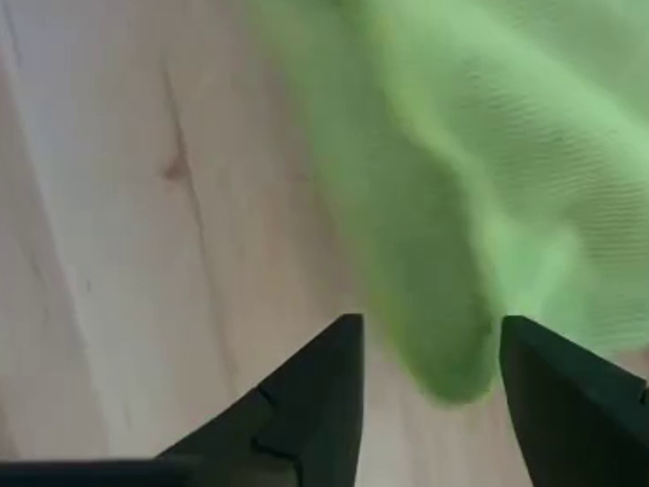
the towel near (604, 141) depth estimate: 136 millimeters
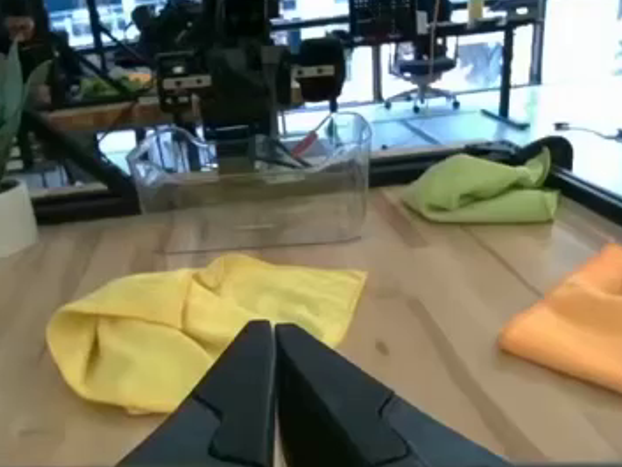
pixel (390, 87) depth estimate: 3768 millimeters
